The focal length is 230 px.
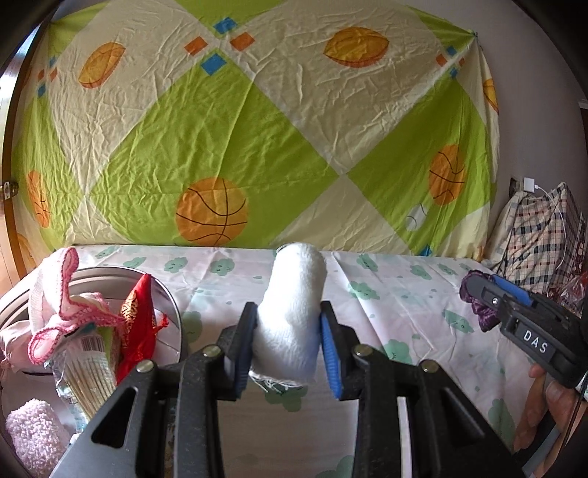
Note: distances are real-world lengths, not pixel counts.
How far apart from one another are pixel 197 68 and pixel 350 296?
480 millimetres

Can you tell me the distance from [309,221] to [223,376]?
405 millimetres

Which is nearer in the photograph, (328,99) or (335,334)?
(335,334)

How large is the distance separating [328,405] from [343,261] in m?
0.312

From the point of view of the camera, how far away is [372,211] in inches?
18.22

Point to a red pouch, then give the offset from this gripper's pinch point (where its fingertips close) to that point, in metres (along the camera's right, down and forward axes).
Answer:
(134, 324), offset (-0.132, 0.028, 0.024)

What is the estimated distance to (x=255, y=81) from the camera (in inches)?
12.24

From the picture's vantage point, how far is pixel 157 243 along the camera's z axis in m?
0.429

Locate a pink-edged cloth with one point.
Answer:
(55, 301)

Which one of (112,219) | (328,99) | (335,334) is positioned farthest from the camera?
(112,219)

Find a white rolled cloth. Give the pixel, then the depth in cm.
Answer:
[291,313], 10.4 cm

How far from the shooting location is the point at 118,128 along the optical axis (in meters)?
0.301

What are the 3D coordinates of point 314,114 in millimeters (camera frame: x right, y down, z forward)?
(49, -245, 348)

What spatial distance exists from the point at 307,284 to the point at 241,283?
9.64 inches

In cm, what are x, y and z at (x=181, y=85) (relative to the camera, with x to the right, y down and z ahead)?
(-19.4, -30.3, 29.2)

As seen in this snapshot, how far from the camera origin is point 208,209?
40.1 cm

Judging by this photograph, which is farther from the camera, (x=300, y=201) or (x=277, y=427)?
(x=300, y=201)

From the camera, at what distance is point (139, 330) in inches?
6.08

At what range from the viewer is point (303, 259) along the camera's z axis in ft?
0.410

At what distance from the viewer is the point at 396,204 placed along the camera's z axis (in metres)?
0.458
